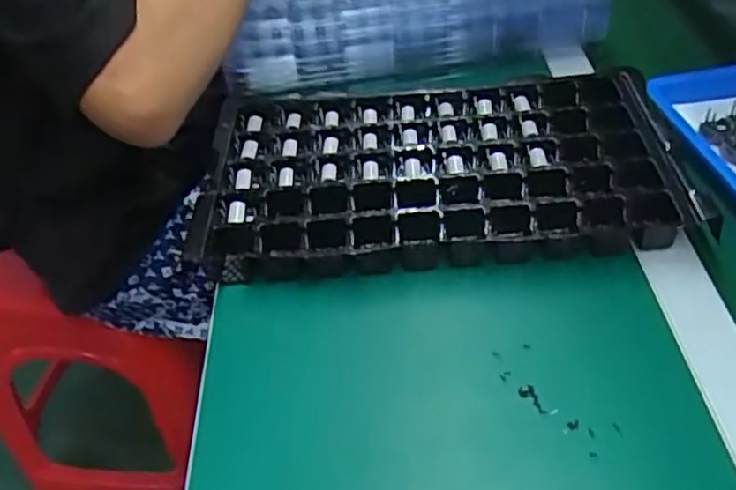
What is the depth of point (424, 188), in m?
0.535
